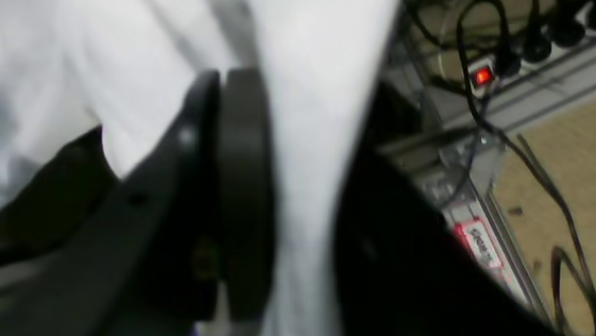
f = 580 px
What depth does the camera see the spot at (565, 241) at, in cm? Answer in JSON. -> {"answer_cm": 82.1}
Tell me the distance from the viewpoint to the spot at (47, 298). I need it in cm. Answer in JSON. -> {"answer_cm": 6.5}
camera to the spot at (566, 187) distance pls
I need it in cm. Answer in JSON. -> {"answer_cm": 80.7}
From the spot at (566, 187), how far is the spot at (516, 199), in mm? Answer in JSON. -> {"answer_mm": 69}
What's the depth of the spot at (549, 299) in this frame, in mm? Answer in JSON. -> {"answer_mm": 846}
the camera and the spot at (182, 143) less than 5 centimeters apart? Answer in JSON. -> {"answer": false}
